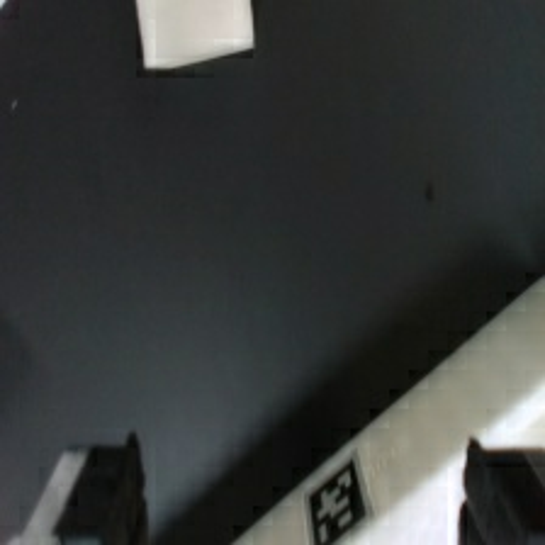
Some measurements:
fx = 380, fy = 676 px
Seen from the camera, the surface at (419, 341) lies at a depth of 15.6 centimetres.
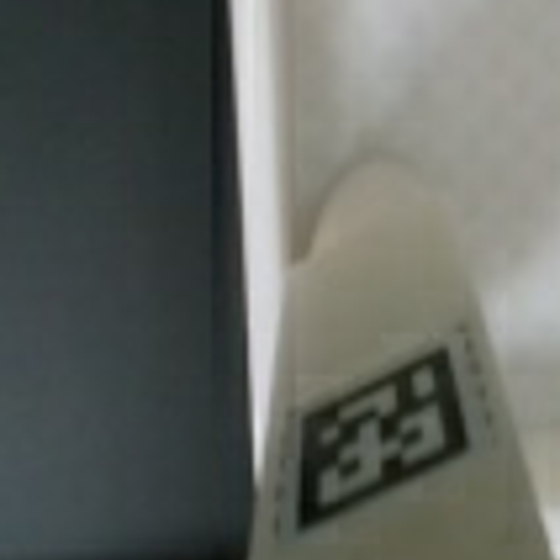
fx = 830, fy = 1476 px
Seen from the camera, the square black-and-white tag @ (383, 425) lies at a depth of 10.3 centimetres.
